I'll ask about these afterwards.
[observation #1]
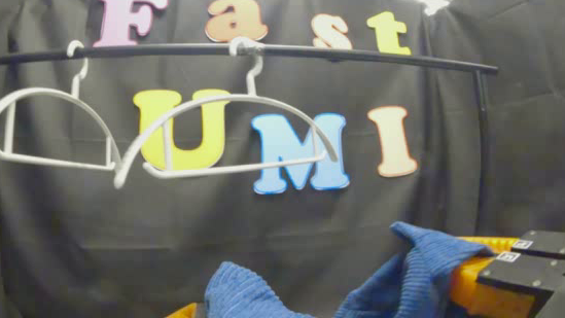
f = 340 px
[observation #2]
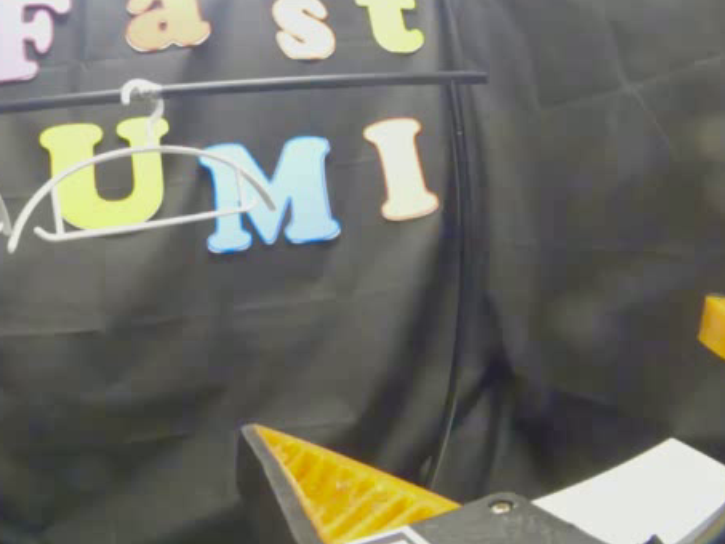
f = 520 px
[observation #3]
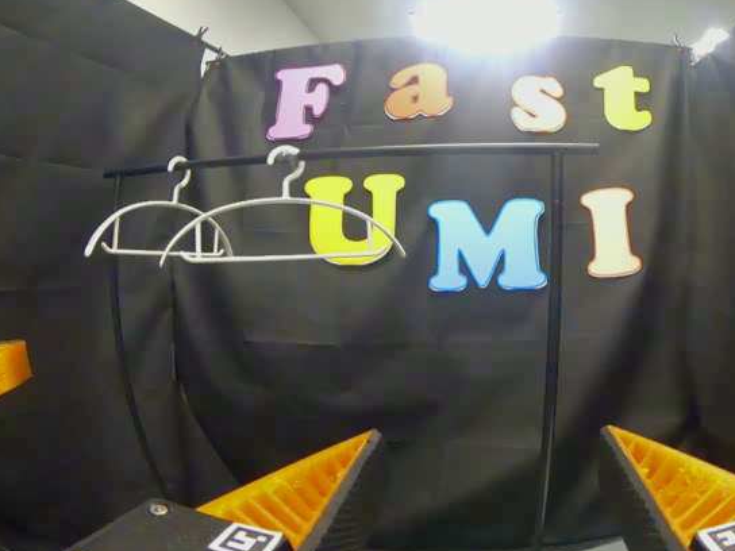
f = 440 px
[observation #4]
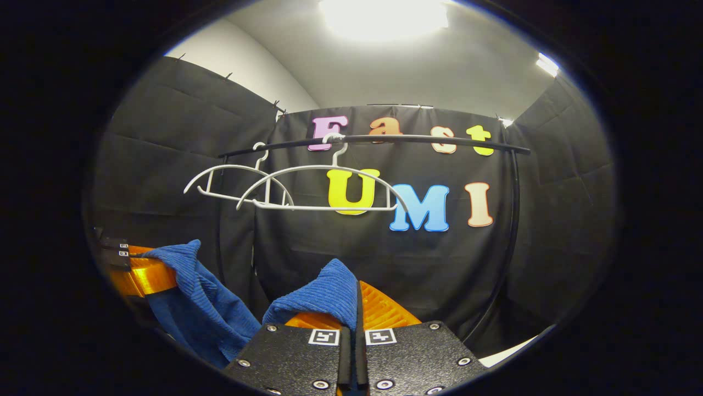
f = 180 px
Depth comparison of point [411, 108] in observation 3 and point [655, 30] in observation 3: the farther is point [655, 30] in observation 3.
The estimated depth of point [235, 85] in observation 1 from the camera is 1085 mm.
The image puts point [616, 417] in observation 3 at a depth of 1108 mm.
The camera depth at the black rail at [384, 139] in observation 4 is 335 mm.
